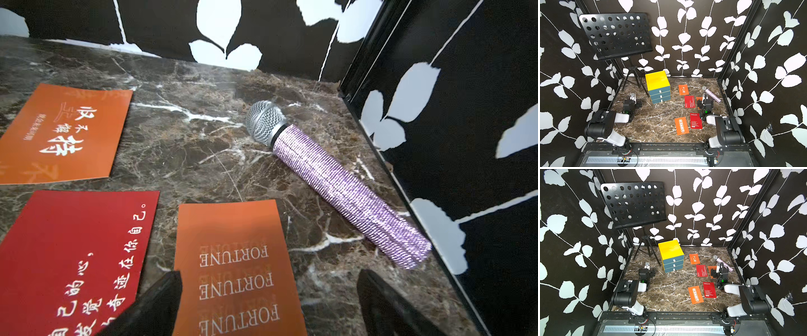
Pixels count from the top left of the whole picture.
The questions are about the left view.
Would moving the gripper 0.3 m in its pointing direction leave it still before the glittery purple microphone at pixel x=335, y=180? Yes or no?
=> No
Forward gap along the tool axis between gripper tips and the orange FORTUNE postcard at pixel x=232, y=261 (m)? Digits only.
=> 0.055
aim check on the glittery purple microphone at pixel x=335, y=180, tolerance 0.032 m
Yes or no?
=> No
